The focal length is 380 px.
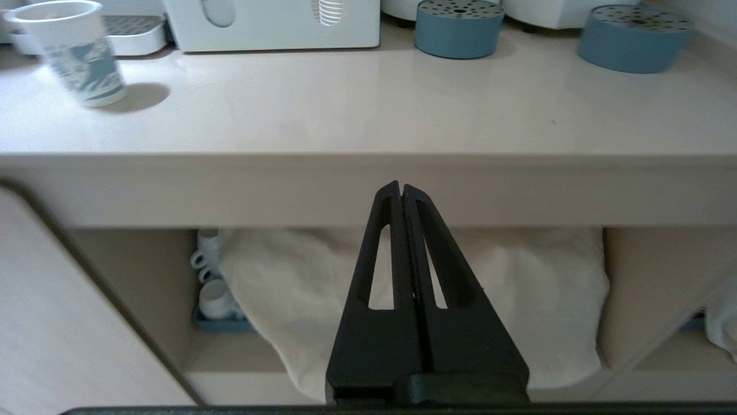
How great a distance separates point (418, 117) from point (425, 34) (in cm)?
18.7

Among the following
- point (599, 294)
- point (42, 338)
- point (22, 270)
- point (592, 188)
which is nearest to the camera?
point (592, 188)

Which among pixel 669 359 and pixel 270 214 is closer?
pixel 270 214

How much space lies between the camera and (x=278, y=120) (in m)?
0.383

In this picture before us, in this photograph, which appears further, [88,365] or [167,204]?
[88,365]

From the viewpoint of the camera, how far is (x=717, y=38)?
49.3cm

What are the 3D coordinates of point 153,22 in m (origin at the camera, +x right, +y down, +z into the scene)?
(-0.306, -0.263, 0.519)

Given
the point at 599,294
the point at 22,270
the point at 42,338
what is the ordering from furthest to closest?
the point at 599,294 > the point at 42,338 > the point at 22,270

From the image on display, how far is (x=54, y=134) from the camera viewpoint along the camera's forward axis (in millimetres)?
364

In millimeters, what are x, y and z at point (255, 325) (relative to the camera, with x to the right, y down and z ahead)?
(-204, 204, 659)

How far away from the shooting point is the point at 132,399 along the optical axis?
705mm

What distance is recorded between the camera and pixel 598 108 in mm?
410

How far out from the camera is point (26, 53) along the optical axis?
49.8 centimetres

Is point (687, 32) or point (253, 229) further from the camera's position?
point (253, 229)

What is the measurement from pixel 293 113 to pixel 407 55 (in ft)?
0.700

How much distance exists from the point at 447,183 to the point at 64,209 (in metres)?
0.407

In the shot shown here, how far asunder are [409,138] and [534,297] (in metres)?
0.447

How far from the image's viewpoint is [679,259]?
0.543m

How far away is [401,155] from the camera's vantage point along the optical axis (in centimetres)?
34.5

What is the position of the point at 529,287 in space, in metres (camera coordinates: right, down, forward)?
(0.274, 0.133, 0.645)

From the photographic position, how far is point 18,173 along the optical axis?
1.183 feet

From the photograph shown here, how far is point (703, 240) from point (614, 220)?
204mm

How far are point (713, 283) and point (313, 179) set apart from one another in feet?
1.835
